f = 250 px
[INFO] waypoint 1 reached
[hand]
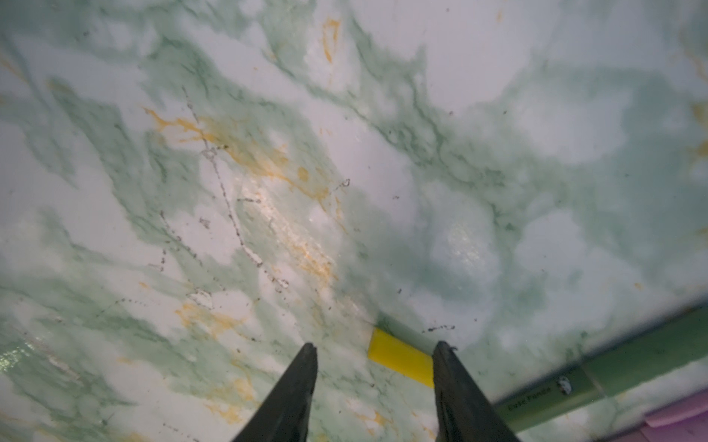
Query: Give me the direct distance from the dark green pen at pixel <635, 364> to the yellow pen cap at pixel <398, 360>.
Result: 0.096 metres.
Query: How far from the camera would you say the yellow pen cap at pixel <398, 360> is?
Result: 0.115 metres.
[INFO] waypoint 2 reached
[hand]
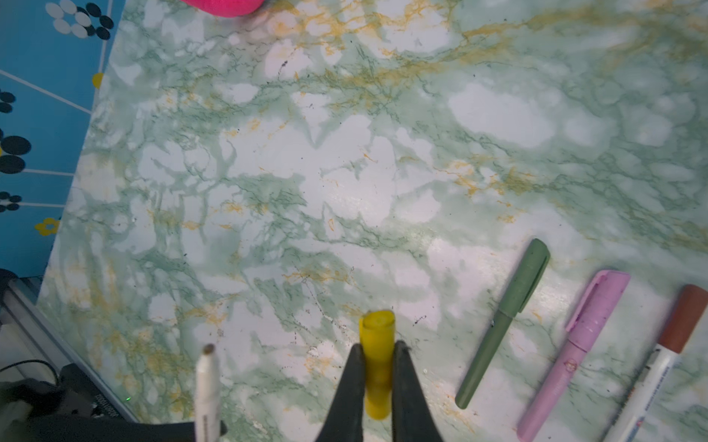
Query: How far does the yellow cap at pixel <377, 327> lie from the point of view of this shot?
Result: 0.086 metres.
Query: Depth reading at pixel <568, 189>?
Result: 0.177 metres.
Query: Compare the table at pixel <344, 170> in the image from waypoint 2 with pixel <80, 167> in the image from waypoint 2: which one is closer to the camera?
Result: The table at pixel <344, 170> in the image from waypoint 2.
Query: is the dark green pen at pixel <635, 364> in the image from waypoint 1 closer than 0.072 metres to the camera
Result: No.
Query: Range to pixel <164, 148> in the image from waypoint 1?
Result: 0.106 metres.
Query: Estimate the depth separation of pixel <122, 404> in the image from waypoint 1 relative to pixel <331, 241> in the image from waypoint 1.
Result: 0.051 metres.
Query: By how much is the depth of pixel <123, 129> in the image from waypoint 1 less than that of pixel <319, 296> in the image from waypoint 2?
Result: 0.150 metres.
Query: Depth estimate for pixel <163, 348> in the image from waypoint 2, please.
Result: 0.337 metres.
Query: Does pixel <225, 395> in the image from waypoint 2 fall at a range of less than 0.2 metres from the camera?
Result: No.
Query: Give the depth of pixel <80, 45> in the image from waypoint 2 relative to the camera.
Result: 0.434 metres.
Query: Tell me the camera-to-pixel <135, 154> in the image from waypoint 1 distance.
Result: 0.108 metres.
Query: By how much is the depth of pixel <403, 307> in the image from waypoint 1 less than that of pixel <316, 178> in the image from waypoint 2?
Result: 0.148 metres.
